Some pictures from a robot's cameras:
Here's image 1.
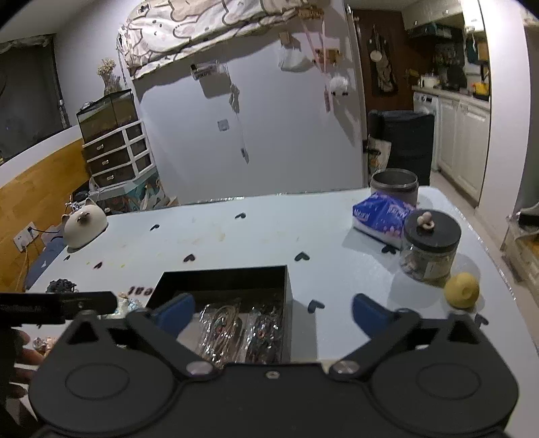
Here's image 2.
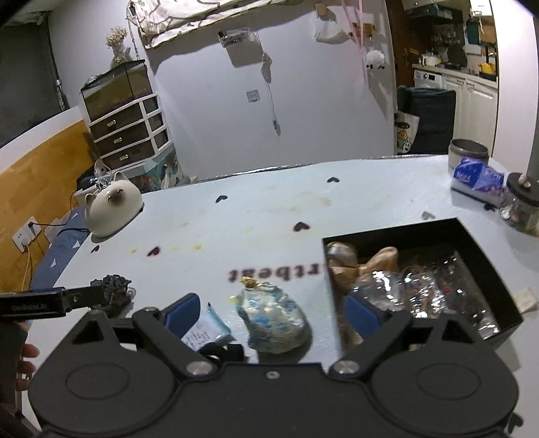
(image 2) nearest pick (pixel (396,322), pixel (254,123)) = pixel (396,322)
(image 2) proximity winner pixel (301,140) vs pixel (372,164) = pixel (372,164)
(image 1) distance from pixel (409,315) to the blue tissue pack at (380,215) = 39 cm
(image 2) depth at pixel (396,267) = 28 cm
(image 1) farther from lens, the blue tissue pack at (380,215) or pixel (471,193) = pixel (471,193)
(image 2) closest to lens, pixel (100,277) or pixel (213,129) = pixel (100,277)
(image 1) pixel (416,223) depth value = 35 cm
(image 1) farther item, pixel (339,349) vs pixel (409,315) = pixel (339,349)
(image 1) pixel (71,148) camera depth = 119 cm
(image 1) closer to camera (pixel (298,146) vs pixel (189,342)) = pixel (189,342)
